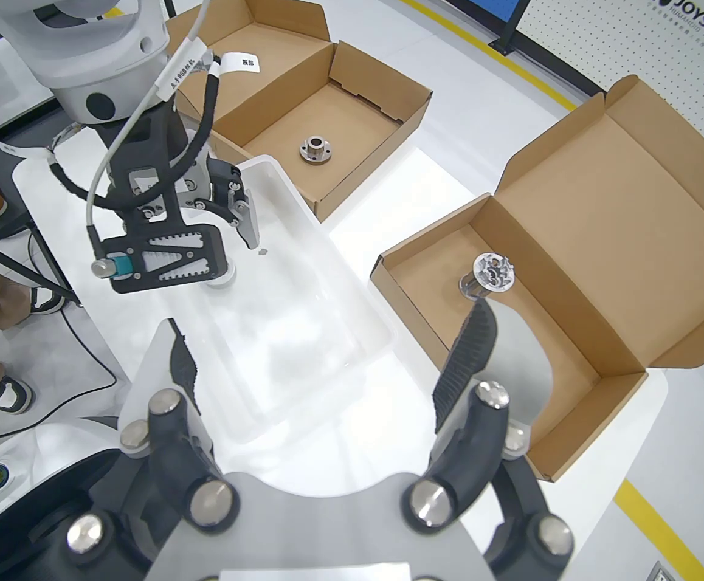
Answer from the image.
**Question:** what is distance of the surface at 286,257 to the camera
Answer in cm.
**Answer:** ~42.7cm

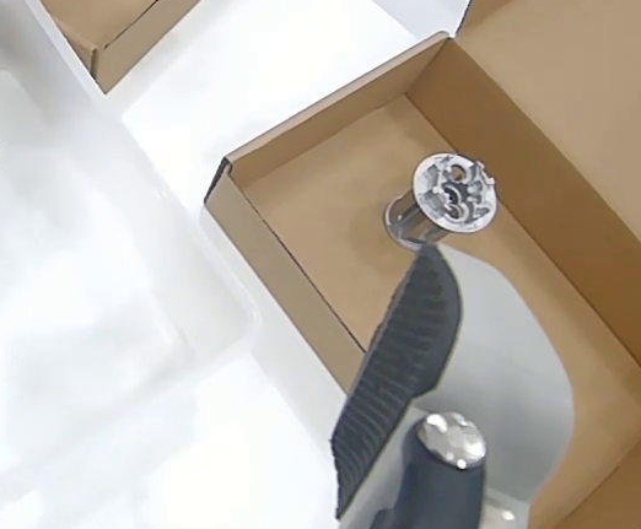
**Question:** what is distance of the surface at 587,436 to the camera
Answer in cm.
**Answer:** ~47.6cm

